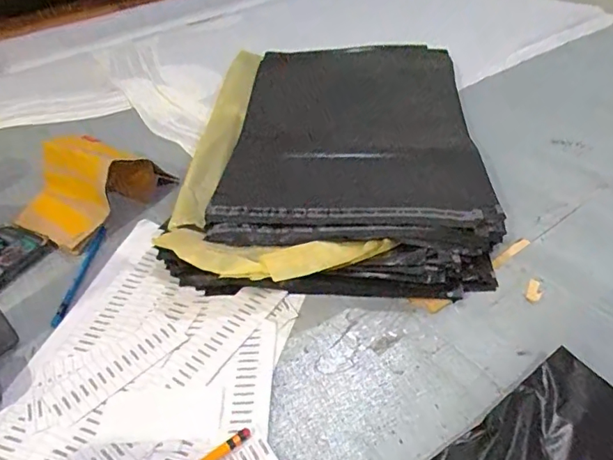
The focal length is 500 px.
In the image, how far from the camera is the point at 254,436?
37.3 centimetres

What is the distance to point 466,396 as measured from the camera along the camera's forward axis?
15.21 inches

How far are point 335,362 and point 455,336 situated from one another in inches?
4.18

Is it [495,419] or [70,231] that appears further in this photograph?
[70,231]

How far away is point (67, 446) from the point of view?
1.252ft

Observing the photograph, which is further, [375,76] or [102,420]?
[375,76]

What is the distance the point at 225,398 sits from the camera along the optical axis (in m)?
0.40

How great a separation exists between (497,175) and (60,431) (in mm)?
510

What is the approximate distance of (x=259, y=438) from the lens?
1.216ft

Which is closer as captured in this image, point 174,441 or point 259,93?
point 174,441

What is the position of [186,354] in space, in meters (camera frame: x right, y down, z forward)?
(-0.104, 0.108, 0.434)

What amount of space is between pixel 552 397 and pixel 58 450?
371mm

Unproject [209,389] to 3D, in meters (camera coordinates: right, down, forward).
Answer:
(-0.079, 0.130, 0.408)

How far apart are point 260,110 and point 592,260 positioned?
45.8 centimetres

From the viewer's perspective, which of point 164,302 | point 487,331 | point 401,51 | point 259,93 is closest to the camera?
point 487,331

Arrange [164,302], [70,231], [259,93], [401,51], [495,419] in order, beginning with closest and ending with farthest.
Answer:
[495,419], [164,302], [70,231], [259,93], [401,51]

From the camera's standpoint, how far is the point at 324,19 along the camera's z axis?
1.37m

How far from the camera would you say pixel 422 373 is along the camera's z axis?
40.5 centimetres

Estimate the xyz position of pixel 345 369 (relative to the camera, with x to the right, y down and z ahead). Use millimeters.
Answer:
(33, 115, 413)

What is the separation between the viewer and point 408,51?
0.82m

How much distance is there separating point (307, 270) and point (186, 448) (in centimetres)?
17.5

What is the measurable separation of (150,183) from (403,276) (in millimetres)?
344

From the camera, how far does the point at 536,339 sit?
1.377ft
